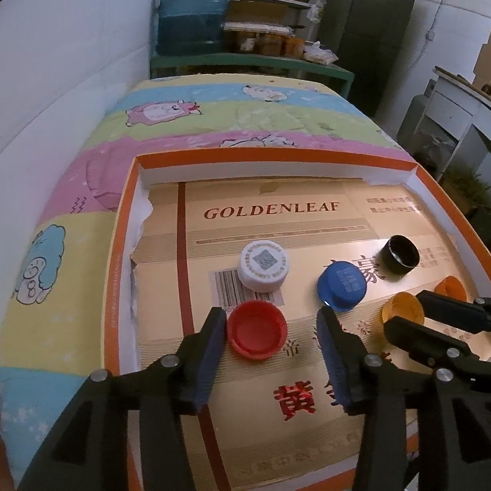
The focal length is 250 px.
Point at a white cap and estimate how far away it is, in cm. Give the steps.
Location: (263, 270)
Opposite edges: (264, 240), (264, 292)
Apparent size = 292 − 240 = 52 px
Actual size ≈ 3.1 cm
Depth = focal length × actual size / apparent size = 250 × 3.1 / 52 = 14.9 cm
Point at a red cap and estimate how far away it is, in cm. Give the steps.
Location: (257, 328)
Opposite edges: (227, 330), (287, 330)
Apparent size = 287 − 227 = 60 px
Actual size ≈ 3.0 cm
Depth = focal length × actual size / apparent size = 250 × 3.0 / 60 = 12.5 cm
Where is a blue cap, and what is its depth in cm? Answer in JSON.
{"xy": [342, 284], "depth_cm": 14.0}
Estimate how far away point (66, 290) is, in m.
0.120
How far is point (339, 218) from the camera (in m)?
0.198
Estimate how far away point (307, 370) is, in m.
0.120
